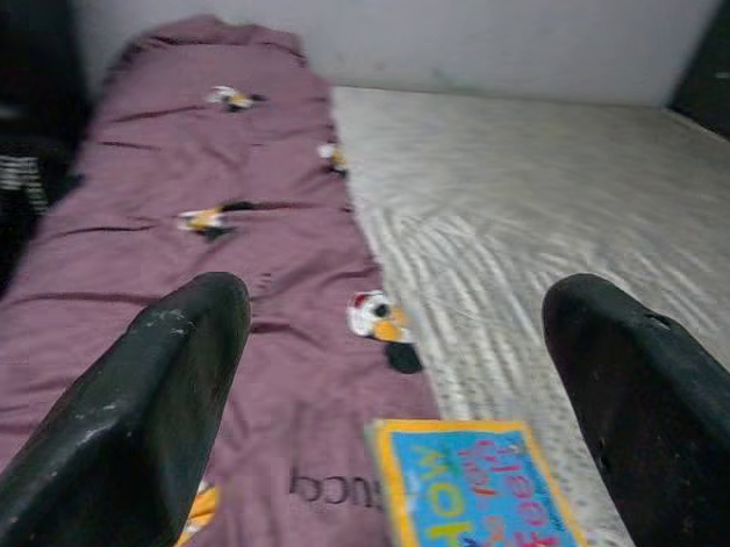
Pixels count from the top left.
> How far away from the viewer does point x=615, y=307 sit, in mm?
80 mm
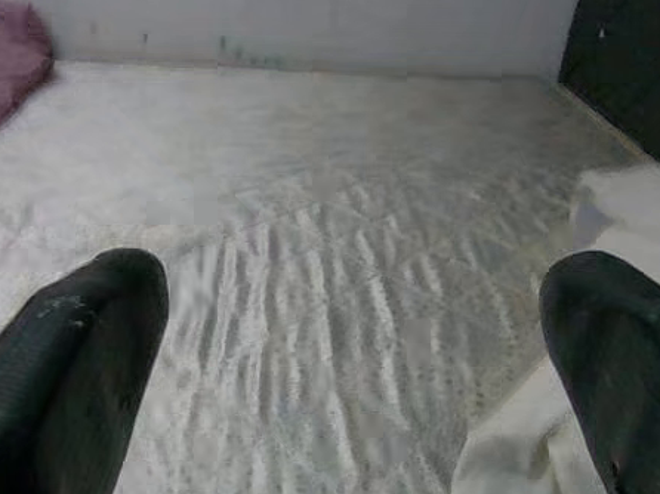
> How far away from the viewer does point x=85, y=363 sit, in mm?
69 mm
